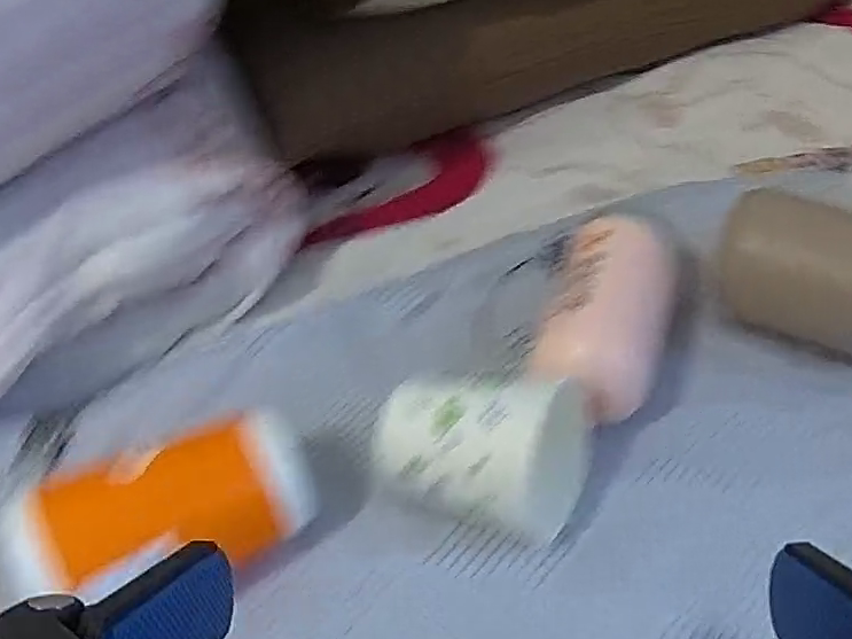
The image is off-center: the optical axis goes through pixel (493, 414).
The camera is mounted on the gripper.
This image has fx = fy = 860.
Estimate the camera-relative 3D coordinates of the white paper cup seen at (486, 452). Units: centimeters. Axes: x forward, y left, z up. (33.5, 0.3, -3.8)
